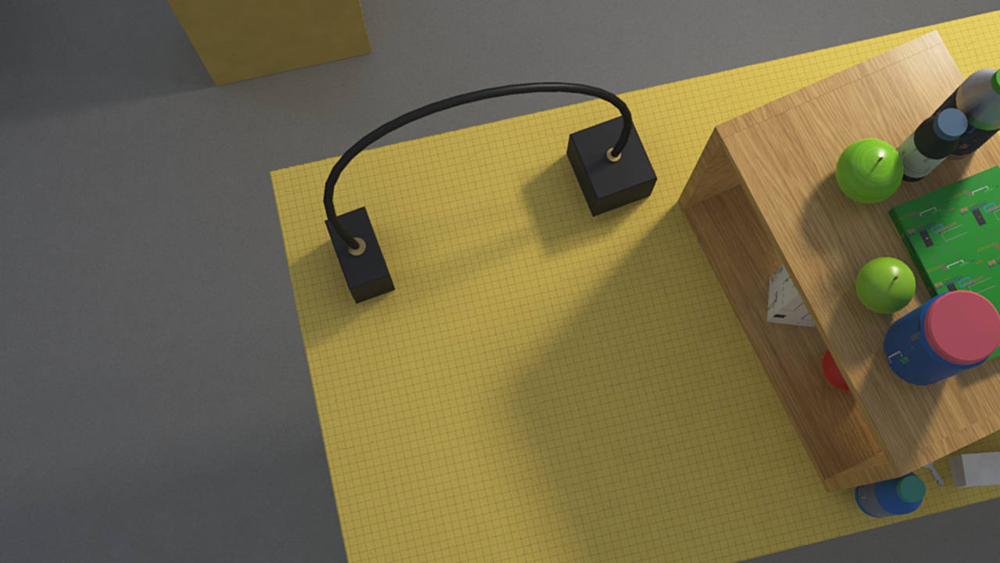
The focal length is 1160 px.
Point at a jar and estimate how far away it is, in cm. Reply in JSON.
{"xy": [942, 338], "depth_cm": 111.3}
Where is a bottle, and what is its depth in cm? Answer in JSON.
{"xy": [931, 143], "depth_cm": 119.6}
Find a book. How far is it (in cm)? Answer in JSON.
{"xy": [956, 236], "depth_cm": 125.5}
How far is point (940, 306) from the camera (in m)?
1.120
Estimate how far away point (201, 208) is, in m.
2.296
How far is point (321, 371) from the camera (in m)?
1.512
